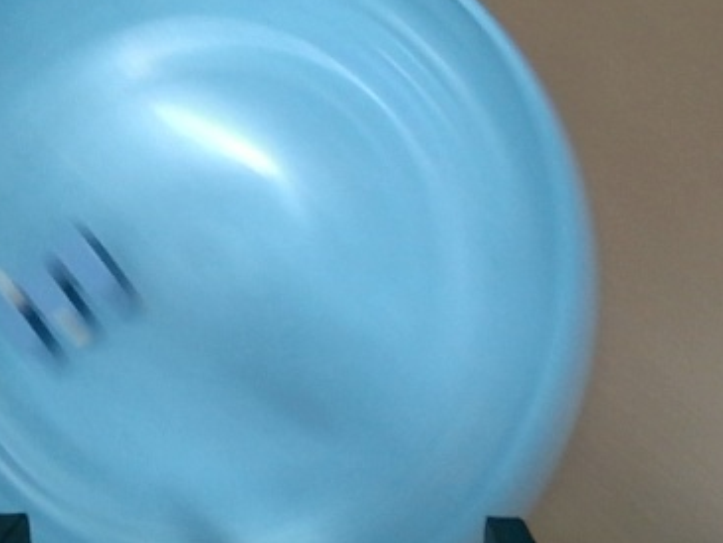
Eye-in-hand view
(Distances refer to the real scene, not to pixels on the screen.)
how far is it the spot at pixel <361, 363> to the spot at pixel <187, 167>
~73 mm
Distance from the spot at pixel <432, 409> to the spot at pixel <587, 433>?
~46 mm
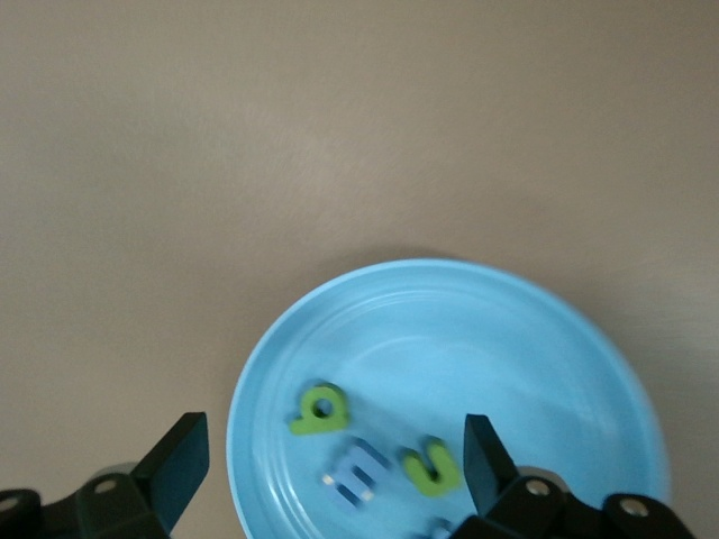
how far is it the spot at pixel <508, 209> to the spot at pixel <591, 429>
~111 mm
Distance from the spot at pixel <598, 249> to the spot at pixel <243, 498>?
~218 mm
